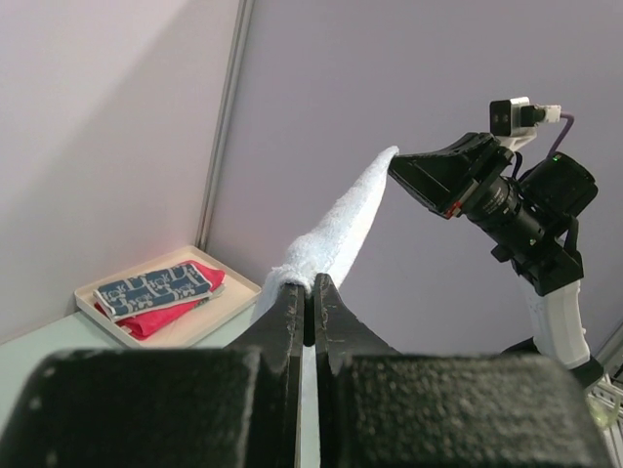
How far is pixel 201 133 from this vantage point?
3.281 feet

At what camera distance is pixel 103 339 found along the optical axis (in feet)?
2.76

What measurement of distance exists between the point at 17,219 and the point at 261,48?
640mm

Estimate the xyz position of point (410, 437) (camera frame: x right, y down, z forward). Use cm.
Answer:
(0.8, 1.6, 3.0)

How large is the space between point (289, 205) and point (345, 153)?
0.696ft

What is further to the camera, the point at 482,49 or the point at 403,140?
the point at 403,140

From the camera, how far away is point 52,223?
0.75 metres

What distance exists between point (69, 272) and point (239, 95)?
0.59 metres

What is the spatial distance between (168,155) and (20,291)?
0.42 metres

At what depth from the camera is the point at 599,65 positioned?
653mm

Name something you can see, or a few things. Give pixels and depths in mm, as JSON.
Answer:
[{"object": "cream tray", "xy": [234, 297], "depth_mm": 1066}, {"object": "navy patterned towel", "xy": [156, 288], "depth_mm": 929}, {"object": "red towel", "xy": [166, 319], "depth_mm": 886}]

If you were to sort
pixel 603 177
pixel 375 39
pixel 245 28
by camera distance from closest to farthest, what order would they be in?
pixel 603 177 < pixel 375 39 < pixel 245 28

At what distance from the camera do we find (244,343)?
0.264 feet

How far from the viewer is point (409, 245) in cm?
89.3

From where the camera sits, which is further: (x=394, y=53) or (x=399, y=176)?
(x=394, y=53)

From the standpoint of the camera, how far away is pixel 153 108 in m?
0.83

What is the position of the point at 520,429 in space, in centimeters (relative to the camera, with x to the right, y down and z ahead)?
(1.7, 1.6, 3.0)

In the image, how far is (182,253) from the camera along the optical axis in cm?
114.2
